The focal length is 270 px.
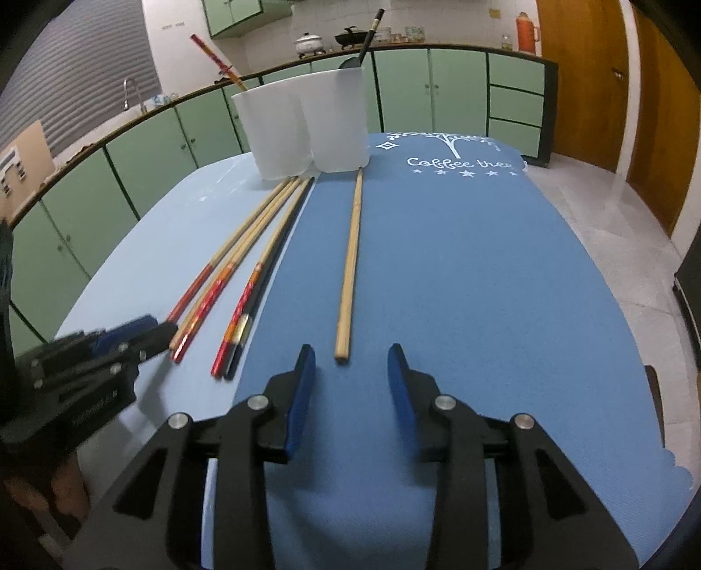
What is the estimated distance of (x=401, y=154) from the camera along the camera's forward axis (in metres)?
0.311

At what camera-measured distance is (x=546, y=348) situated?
0.115 m

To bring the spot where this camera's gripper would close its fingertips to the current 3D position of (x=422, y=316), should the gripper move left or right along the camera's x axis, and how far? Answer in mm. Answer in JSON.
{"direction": "right", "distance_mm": 37}

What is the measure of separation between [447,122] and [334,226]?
1.744 metres

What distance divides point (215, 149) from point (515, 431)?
1.932m

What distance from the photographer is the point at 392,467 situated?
0.304 ft

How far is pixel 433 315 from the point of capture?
143 mm

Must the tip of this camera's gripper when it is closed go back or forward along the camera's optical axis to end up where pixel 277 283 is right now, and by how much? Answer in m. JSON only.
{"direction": "forward", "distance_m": 0.050}

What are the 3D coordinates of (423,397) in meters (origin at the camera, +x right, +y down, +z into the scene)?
(0.024, 0.037, 0.083)

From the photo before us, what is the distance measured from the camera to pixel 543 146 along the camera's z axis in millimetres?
1253

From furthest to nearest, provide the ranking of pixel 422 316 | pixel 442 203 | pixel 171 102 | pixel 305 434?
pixel 171 102
pixel 442 203
pixel 422 316
pixel 305 434

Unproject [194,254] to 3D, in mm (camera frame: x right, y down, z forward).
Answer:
(-151, -31, 226)

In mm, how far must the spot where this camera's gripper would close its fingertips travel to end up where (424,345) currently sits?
37

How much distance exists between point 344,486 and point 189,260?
22.6cm

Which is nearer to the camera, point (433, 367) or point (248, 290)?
point (433, 367)

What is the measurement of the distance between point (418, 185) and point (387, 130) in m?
1.754

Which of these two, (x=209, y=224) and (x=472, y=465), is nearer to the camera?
(x=472, y=465)

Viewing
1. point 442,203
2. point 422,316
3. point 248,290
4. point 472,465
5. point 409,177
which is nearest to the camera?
point 472,465

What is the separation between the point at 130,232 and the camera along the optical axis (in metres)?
0.320

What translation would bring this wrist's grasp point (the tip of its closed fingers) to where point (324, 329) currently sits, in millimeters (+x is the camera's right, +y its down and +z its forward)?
(-16, -13, 18)

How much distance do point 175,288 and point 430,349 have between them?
0.203 metres

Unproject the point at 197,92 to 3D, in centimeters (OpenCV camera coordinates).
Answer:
(-97.1, -122.1, 114.9)

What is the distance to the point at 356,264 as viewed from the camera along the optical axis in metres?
0.180

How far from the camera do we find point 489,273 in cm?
15.7

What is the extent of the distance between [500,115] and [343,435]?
1.888 meters

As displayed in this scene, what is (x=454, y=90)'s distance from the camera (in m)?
1.270

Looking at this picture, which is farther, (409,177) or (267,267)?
(409,177)
